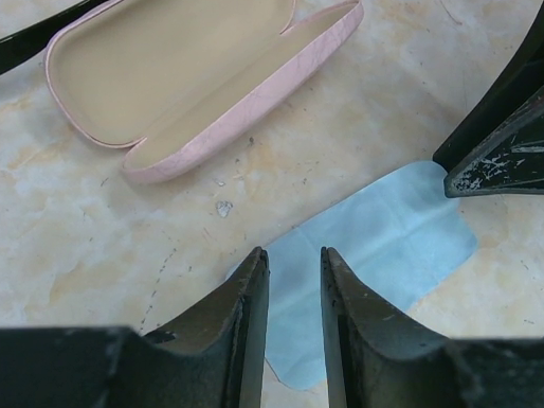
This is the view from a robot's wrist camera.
**Question:** Tell me if the tool tip is pointed at the pink case located at 170,69 with no more than 30 mm of miss.
**Answer:** Nope.

**Question:** Could you tell me how far to the left or right the light blue cloth located at 403,236 is from the fingers? Roughly is fine. Reply in plain English.
**Answer:** Roughly 60 mm right for the light blue cloth located at 403,236.

**Question:** How much more must the gripper move forward for its fingers to be level with the light blue cloth located at 403,236? Roughly is fine. Reply in plain English.
**Answer:** 53 mm ahead.

